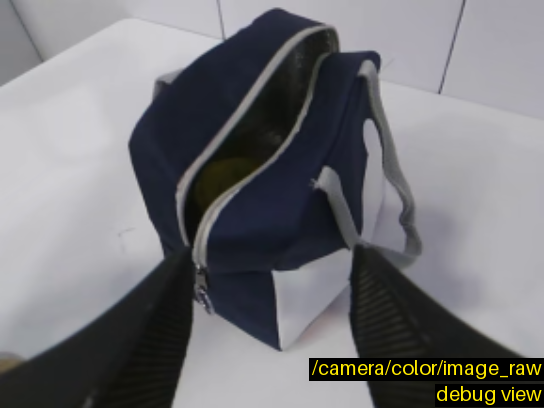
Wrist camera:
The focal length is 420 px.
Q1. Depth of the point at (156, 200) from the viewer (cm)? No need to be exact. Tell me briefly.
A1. It's about 30 cm away.

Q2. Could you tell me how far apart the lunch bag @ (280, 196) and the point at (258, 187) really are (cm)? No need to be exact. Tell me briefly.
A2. Around 2 cm.

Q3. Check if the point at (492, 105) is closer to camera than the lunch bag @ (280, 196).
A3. no

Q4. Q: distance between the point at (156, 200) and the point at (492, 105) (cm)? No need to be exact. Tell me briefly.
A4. My estimate is 51 cm.

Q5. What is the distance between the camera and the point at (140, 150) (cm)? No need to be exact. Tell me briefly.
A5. Its depth is about 29 cm.

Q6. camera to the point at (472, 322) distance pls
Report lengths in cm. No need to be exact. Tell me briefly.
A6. Around 38 cm.

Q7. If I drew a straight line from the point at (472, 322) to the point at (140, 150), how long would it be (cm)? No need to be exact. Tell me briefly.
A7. My estimate is 33 cm.

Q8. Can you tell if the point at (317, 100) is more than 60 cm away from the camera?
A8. no

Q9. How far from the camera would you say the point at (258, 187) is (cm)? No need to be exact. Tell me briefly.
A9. Maybe 26 cm.

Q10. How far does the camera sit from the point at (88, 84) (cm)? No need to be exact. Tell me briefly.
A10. Looks like 71 cm.

